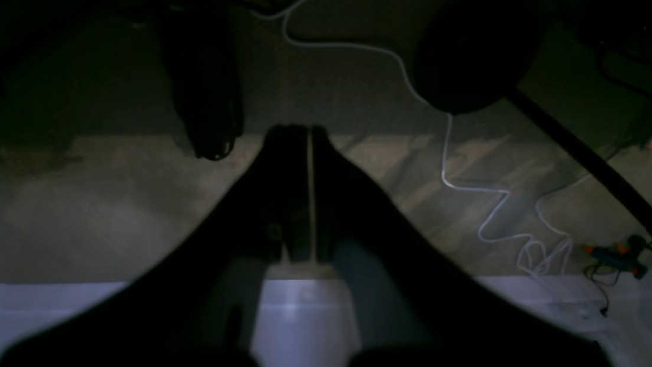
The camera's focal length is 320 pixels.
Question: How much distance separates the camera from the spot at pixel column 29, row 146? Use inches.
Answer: about 24.5 in

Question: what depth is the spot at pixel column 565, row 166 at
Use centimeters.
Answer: about 85.2 cm

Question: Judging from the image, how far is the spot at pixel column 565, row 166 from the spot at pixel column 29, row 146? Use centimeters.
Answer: about 124.0 cm

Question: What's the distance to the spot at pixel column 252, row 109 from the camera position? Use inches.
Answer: about 25.1 in

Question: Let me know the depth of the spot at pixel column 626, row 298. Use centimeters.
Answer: about 107.6 cm

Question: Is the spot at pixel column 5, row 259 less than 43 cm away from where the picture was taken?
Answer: no

